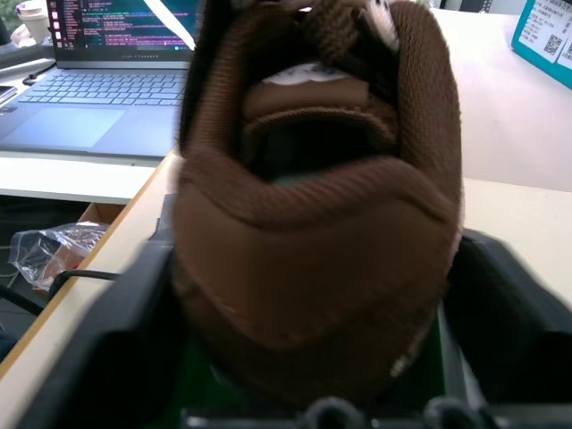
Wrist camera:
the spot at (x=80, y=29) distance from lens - 579 mm
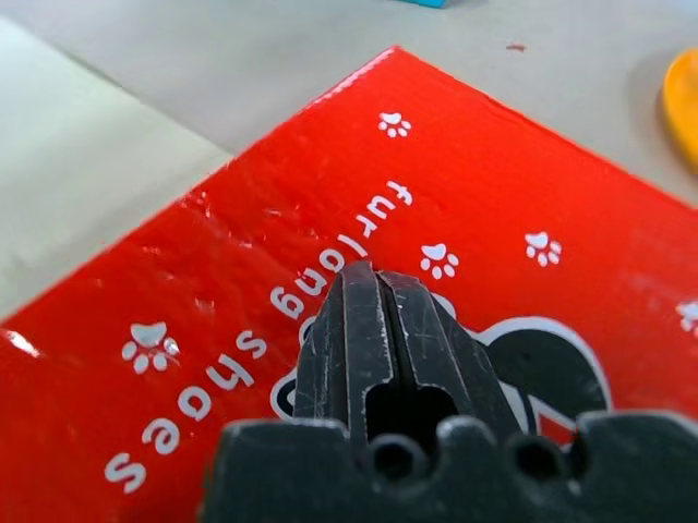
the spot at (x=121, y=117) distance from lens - 232 mm
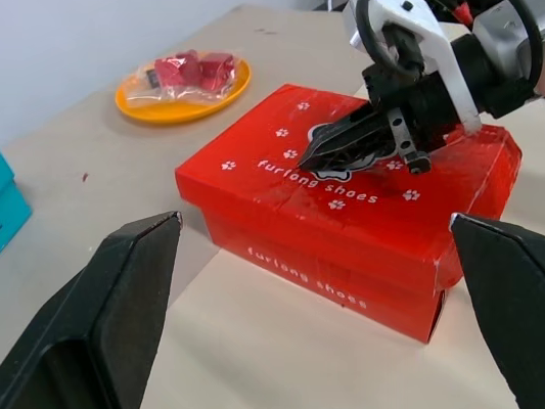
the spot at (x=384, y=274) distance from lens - 246 mm
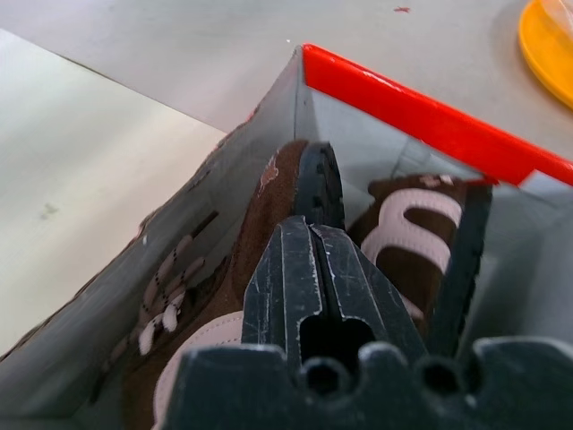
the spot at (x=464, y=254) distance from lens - 137 mm
